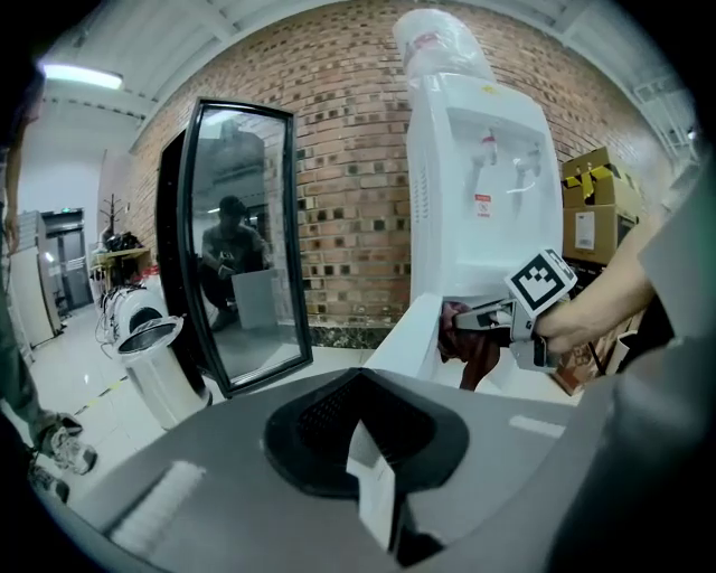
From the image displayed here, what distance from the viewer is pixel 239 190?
43.5 centimetres

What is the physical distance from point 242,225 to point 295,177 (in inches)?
9.74

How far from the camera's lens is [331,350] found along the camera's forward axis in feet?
2.576

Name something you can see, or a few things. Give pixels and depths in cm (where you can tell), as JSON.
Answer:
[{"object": "dispenser", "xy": [476, 168], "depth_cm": 23.8}, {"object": "cloth", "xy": [476, 349]}]

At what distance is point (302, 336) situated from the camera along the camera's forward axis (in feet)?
2.093

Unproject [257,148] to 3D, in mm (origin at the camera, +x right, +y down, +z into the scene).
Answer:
(-340, -472, 435)

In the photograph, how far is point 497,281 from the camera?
24.5 cm

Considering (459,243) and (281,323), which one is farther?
(281,323)

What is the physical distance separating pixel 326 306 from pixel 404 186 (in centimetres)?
62.3

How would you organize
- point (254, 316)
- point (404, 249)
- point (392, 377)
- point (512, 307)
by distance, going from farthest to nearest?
point (404, 249) → point (254, 316) → point (512, 307) → point (392, 377)

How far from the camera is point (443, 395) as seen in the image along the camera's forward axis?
6.6 centimetres

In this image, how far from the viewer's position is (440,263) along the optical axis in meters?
0.270

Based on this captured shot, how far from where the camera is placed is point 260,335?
1.821ft

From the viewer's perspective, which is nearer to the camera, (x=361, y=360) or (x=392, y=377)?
(x=392, y=377)

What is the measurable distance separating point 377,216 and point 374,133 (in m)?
0.364

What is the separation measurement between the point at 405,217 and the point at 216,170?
0.683 m

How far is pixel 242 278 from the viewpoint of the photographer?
0.490 m

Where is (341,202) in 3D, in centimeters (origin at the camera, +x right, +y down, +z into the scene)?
(-6.2, -34.6, 65.7)
